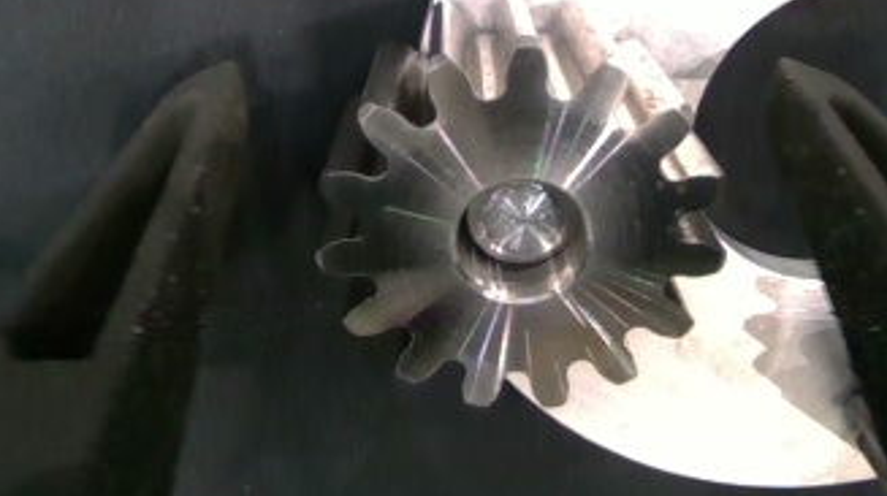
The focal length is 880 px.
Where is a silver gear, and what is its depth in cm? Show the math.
Pixel: (524, 245)
Opposite edges: (456, 362), (605, 43)
Size in pixels = √((605 − 456)² + (362 − 43)²) = 352 px
Physical size ≈ 4.4 cm
Distance from the camera = focal length × physical size ÷ size in pixels = 880 × 4.4 ÷ 352 = 11.0 cm
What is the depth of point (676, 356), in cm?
15.0
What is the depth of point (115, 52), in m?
0.139
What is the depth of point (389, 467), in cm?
16.7
